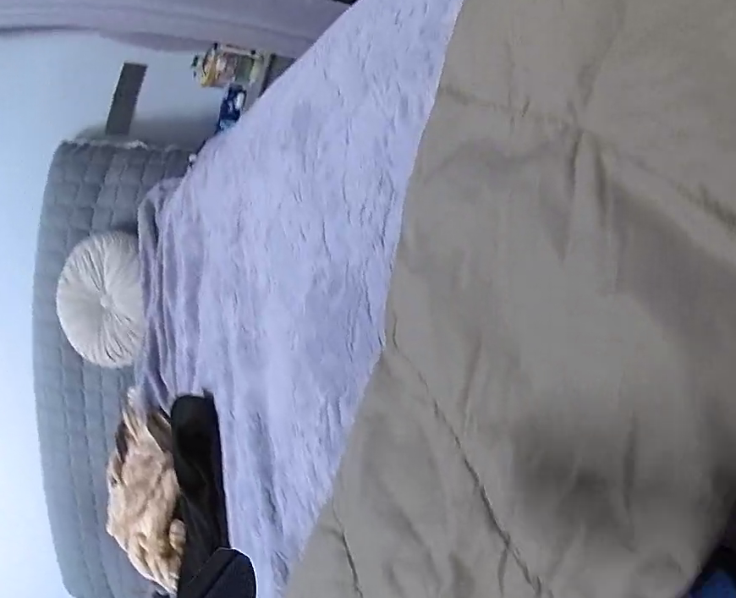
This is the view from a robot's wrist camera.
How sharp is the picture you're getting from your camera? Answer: It's rather soft and slightly blurry, with little fine detail.
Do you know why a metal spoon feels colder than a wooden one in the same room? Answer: Metal conducts heat away from your hand faster than wood does.
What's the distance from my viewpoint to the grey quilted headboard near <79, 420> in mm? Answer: Approx. 1517 millimeters
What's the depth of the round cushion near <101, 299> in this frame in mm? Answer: Approx. 1360 millimeters
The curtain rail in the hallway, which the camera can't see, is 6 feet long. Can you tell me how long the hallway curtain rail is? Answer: 6 feet
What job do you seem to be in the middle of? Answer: Probably making the bed
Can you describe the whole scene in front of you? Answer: I'm looking at a bed in a bedroom, with the view turned on its side. A lilac cover and a greyish-brown quilt are spread over it, and a round cream cushion rests against a grey quilted headboard. There's also a fluffy tan item and something black near the headboard.
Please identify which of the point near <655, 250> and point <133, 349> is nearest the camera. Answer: The point near <655, 250>
